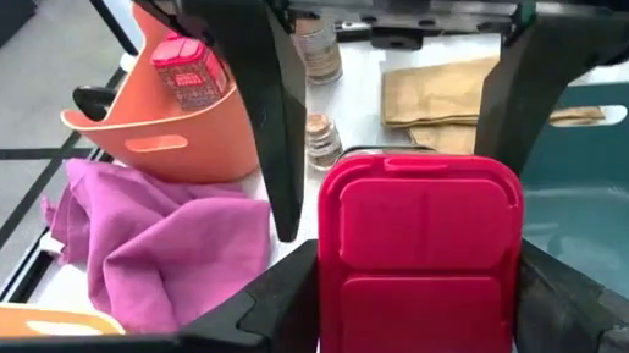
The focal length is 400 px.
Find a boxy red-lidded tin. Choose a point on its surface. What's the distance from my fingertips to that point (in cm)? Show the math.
Where the fingertips would meet: pixel (411, 260), depth ≈ 11.0 cm
Boxy red-lidded tin: pixel (419, 213), depth ≈ 8.3 cm
Ahead = object depth - fingertip depth = 8.3 - 11.0 = -2.7 cm
Right of the fingertips ≈ -0.1 cm
Down from the fingertips ≈ -1.5 cm
Total distance = sqrt(ahead^2 + right^2 + down^2) = sqrt((-2.7)^2 + (-0.1)^2 + (-1.5)^2) = 3.1 cm
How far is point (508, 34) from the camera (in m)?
0.131
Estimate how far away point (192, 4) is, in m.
0.105
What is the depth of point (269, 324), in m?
0.065
